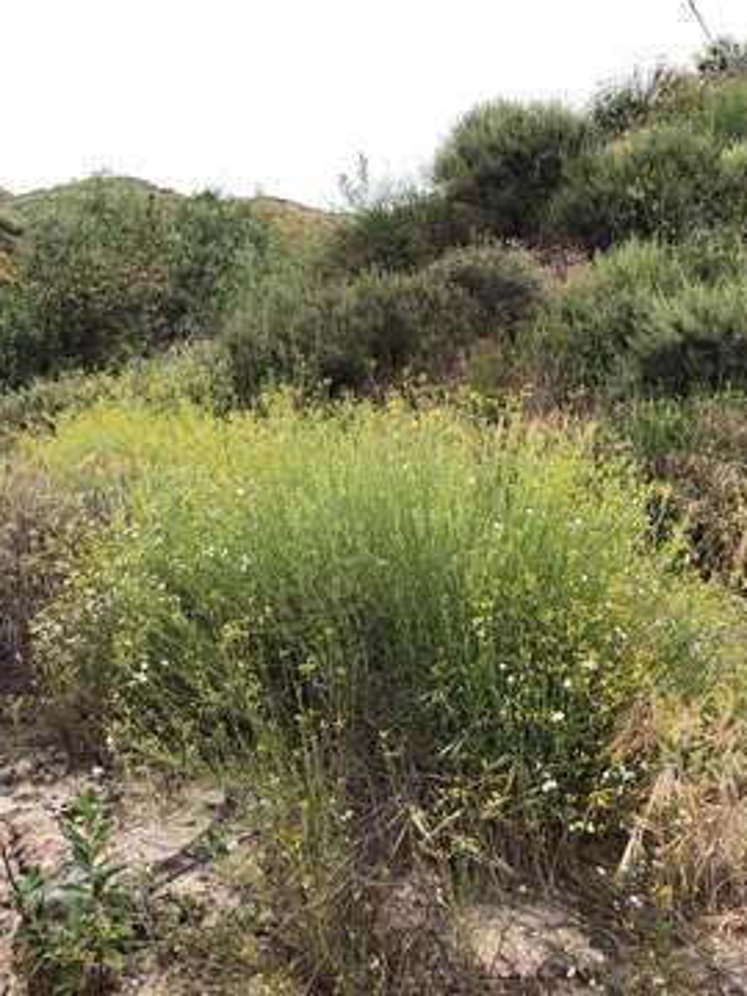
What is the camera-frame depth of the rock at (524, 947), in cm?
273.8
